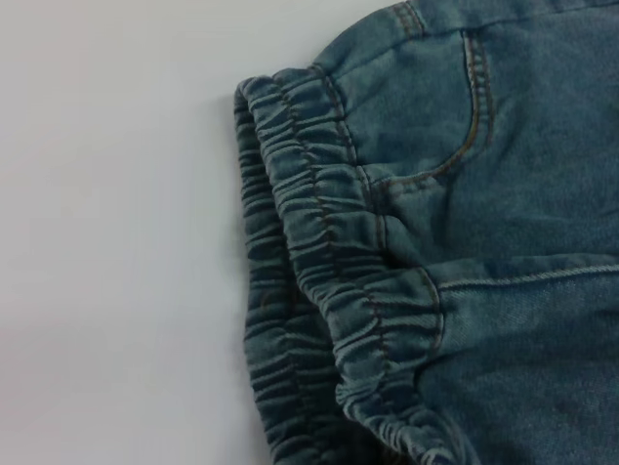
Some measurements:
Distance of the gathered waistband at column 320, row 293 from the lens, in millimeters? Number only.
299
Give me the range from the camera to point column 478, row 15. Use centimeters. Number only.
39.4
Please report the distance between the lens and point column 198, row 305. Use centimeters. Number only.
31.8
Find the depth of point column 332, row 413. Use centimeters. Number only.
29.6
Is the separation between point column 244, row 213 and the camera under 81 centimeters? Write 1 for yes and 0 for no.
1
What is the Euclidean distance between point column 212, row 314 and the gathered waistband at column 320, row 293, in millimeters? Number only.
61
